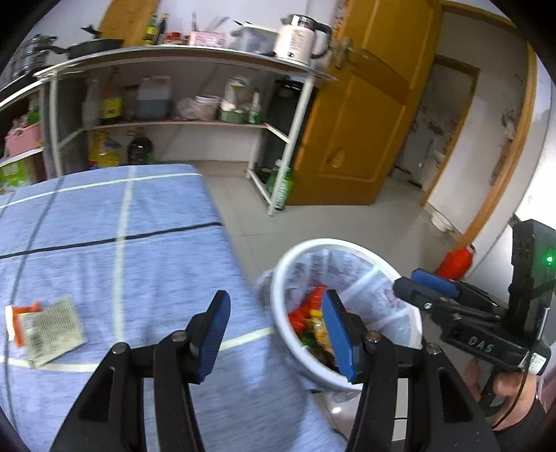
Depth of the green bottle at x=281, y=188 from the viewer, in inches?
40.3in
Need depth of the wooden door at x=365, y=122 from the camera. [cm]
98.7cm
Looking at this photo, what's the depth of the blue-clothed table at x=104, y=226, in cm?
21.7cm
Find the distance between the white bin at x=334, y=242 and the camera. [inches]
13.7in
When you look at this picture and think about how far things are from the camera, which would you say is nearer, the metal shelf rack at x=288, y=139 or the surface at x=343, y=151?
the metal shelf rack at x=288, y=139
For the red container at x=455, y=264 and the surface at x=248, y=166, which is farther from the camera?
the surface at x=248, y=166
